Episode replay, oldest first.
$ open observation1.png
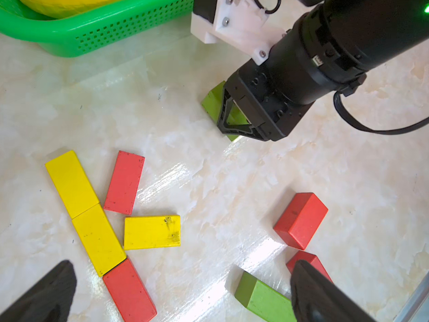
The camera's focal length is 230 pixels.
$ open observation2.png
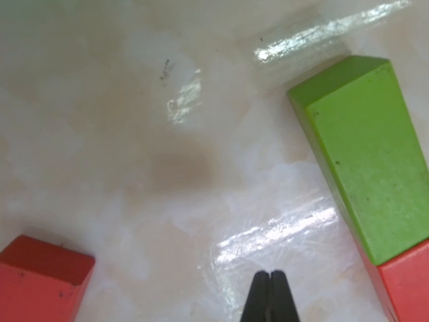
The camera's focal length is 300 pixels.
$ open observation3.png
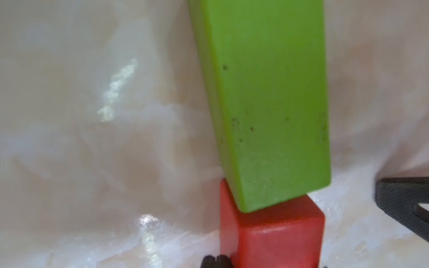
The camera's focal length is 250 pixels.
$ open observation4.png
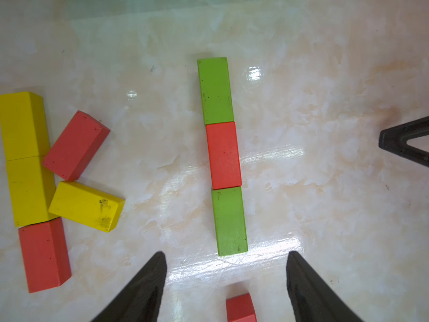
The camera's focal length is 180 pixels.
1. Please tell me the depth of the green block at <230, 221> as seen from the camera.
176 millimeters
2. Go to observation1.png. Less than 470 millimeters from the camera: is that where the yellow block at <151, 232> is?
yes
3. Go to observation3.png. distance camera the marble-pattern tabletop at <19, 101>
80 millimeters
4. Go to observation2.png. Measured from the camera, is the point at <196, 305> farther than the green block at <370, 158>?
yes
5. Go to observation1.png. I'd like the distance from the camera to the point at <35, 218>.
217 millimeters
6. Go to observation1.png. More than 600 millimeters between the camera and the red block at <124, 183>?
no
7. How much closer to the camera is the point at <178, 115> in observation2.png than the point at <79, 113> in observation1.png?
126 millimeters
